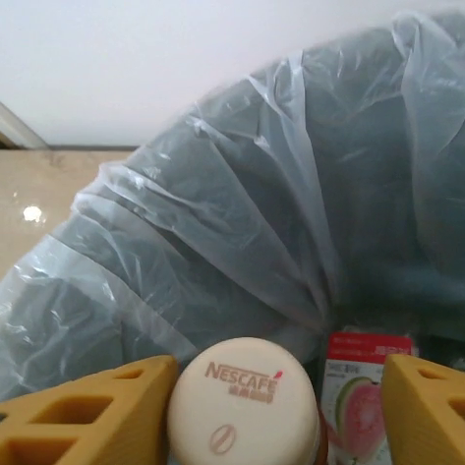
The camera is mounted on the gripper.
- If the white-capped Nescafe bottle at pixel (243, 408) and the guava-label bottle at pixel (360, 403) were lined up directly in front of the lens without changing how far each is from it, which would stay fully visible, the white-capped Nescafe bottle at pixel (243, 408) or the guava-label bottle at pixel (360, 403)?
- The white-capped Nescafe bottle.
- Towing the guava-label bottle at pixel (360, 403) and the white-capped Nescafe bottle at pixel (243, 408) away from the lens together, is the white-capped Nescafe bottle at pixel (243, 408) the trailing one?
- Yes.
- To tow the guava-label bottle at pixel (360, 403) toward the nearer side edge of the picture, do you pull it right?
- Yes.
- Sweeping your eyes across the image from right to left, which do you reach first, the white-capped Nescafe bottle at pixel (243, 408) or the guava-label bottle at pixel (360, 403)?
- The guava-label bottle.
